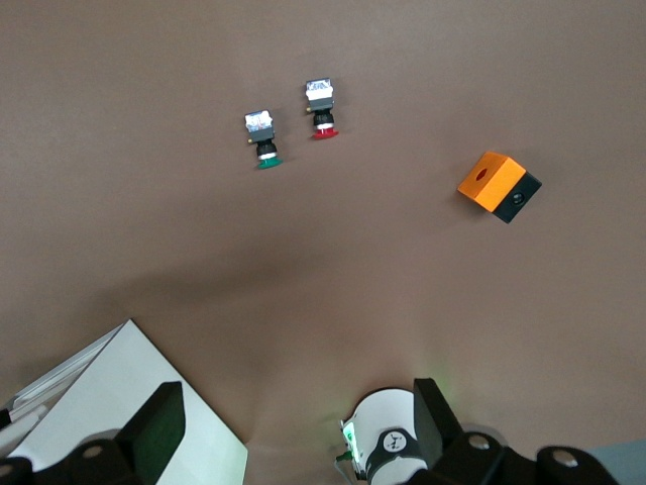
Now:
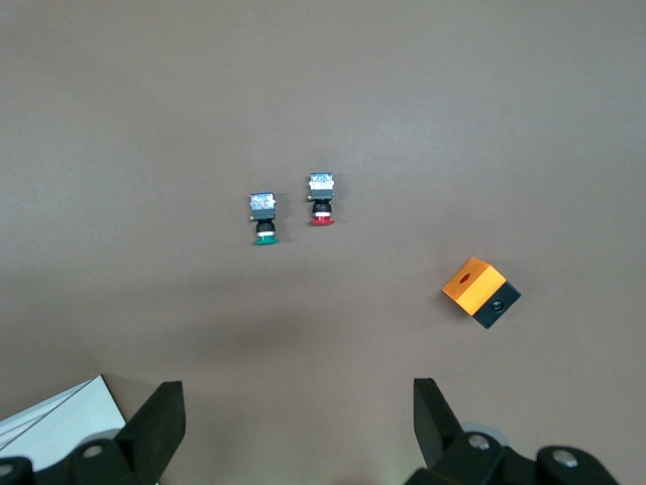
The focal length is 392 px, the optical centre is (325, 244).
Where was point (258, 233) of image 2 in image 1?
[260, 157]
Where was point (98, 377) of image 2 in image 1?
[128, 321]
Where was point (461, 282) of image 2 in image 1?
[478, 179]
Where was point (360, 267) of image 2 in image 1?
[371, 177]
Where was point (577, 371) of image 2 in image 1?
[596, 252]
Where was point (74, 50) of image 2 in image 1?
out of view
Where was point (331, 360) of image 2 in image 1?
[352, 274]
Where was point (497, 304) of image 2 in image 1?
[517, 197]
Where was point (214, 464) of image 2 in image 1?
[255, 381]
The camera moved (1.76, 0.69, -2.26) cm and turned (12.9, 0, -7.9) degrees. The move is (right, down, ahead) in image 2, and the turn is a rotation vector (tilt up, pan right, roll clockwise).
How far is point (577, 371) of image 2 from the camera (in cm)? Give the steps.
In image 1: (596, 252)
Lens distortion: small
Corrected for the turn = (596, 252) rotated by (-12.9, 0, 7.9) degrees = (597, 381)
Shift in x = 597 - 577 = 20 px
Pixels from centre = 597 - 325 = 272 px
Depth = (focal length * move right - pixels from centre * move ahead) / shift = (392 * 1.76 - 272 * (-2.26)) / 20 = (689.92 - (-614.72)) / 20 = 1304.64 / 20 = 65.2 cm
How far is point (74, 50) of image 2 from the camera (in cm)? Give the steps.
In image 1: out of view, so can't triangulate
Depth by eye: about 59.9 cm
